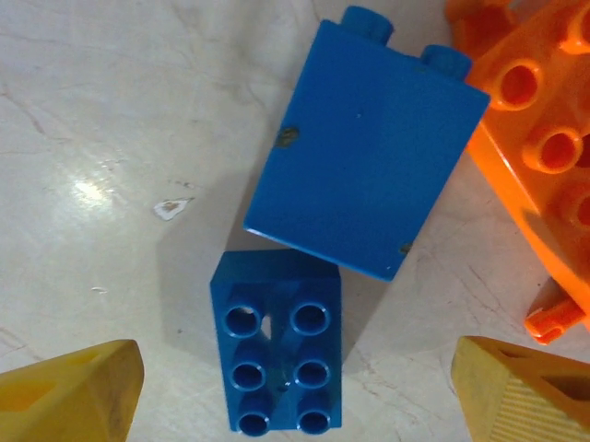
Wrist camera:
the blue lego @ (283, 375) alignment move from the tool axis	Left: 0.3 centimetres, down: 0.4 centimetres
